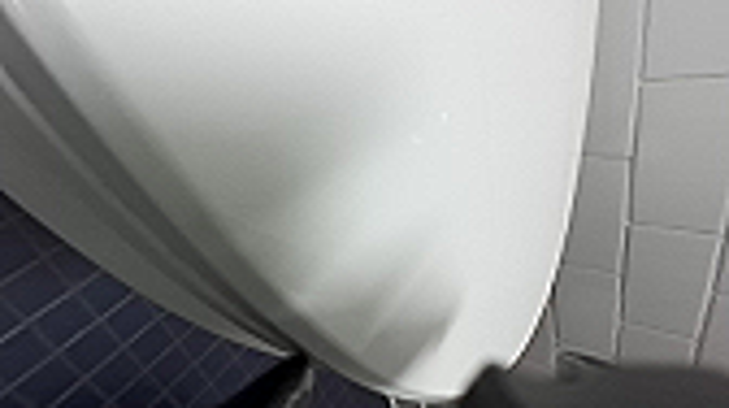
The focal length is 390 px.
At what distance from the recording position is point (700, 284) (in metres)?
0.40

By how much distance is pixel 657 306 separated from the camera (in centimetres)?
44.8

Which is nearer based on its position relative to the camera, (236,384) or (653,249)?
(653,249)

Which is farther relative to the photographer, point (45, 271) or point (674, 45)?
point (45, 271)

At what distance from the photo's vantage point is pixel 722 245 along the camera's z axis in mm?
371

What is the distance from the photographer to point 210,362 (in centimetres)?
61.9

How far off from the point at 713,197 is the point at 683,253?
72 millimetres

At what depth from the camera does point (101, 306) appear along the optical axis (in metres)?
0.49

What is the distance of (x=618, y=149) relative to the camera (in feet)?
1.25

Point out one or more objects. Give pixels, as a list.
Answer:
- lid (323,162)

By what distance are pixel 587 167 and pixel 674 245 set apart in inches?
4.64

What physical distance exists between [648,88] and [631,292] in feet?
0.81

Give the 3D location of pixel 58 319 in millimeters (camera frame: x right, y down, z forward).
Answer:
(-353, 124, 454)

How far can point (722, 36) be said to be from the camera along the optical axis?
0.968ft

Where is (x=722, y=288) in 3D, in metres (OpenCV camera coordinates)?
(0.373, 0.076, 0.394)

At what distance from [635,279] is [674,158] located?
0.522 ft

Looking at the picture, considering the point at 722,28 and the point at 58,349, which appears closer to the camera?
the point at 722,28

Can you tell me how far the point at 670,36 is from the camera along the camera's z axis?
314 mm
